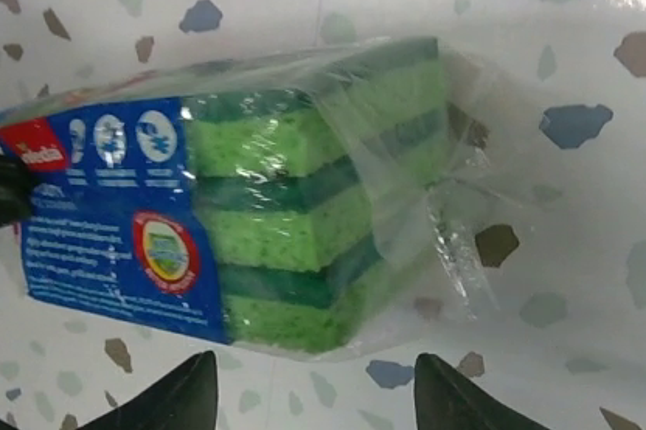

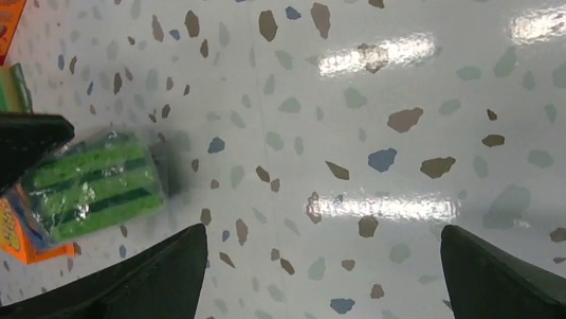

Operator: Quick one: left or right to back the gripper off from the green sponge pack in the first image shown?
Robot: right
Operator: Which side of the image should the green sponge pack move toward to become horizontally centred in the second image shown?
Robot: right
